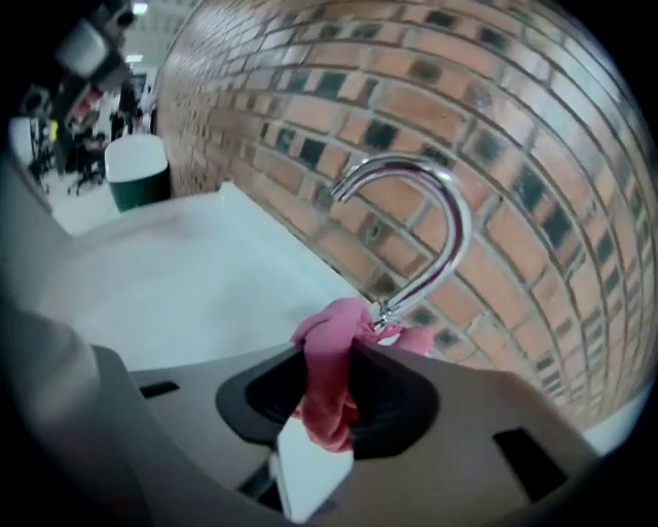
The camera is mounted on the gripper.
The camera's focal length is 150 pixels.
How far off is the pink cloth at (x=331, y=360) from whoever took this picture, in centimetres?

Roughly 8.9cm

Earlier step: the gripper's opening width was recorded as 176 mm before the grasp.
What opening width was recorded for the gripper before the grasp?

176 mm.

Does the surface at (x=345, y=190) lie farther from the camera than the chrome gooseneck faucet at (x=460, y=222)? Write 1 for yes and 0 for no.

1

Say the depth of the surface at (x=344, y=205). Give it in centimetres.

Roughly 24.2cm

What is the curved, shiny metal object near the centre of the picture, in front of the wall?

A chrome gooseneck faucet.

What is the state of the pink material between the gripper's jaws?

It is bunched up and hanging down.

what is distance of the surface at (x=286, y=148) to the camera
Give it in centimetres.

Roughly 25.7cm

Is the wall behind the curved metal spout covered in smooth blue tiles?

No, the wall has a brick pattern in reddish-brown and dark tones.

